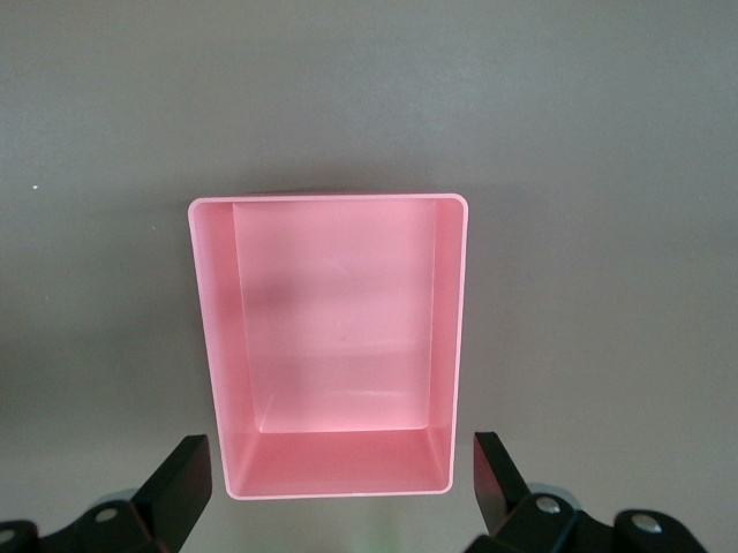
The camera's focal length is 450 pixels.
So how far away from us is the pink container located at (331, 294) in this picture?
51 cm
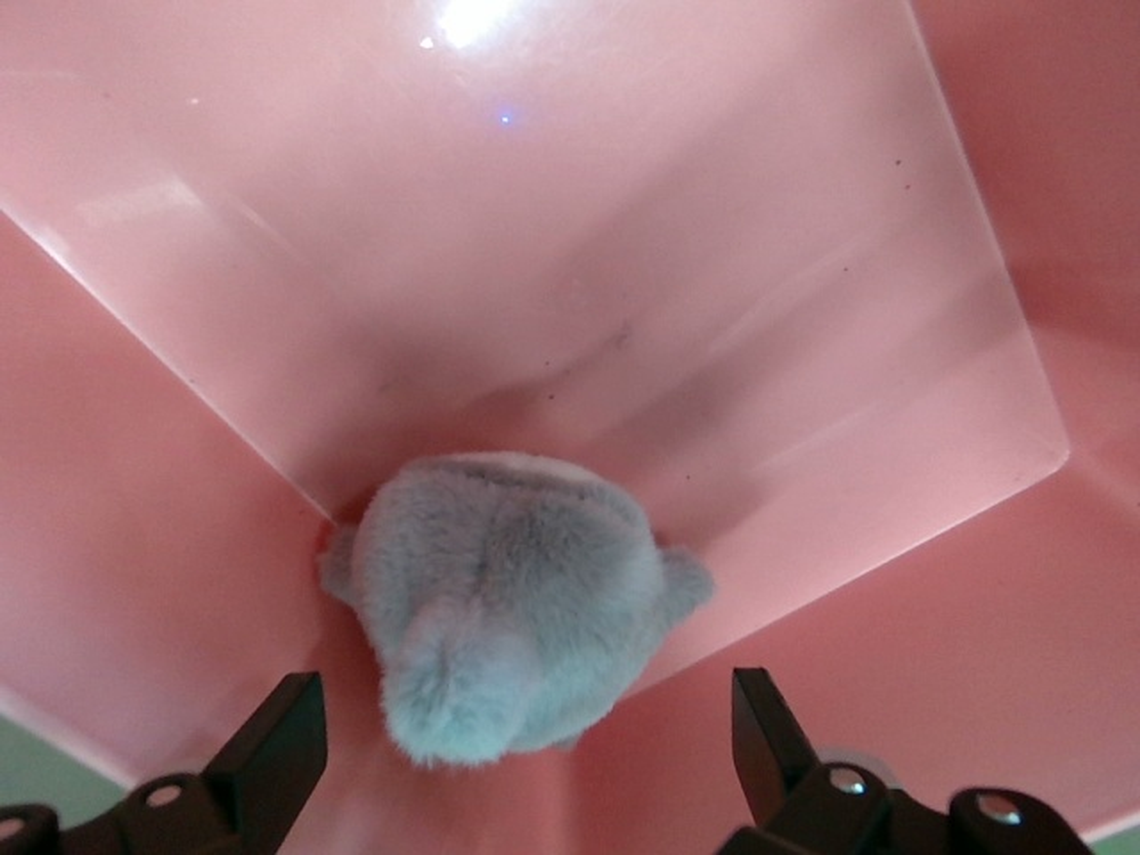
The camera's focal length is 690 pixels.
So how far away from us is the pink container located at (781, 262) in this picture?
20 cm
